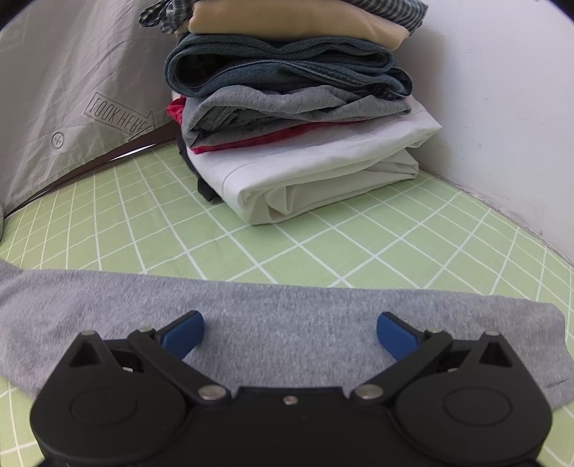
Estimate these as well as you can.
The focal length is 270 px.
**Question:** how far past the hoodie located at (287, 309) is the sheet located at (395, 244), depth-wise
A rough figure will do.
**Answer:** 5 centimetres

**Question:** I need to know which is nearer the camera, the white wall located at (502, 108) or the spot at pixel (414, 49).
a) the white wall located at (502, 108)
b) the spot at pixel (414, 49)
**Answer:** a

**Question:** How far apart are the hoodie located at (287, 309) and the sheet located at (395, 244) in real space, point to point?
a) 23 centimetres
b) 11 centimetres
**Answer:** b

**Question:** Is the spot at pixel (372, 276) nearer the camera than the spot at pixel (141, 303), or is it the reverse?
a) the spot at pixel (372, 276)
b) the spot at pixel (141, 303)
**Answer:** b

**Question:** Guess how far the spot at pixel (346, 107) is from the lens.
a) 11 centimetres
b) 21 centimetres
**Answer:** b

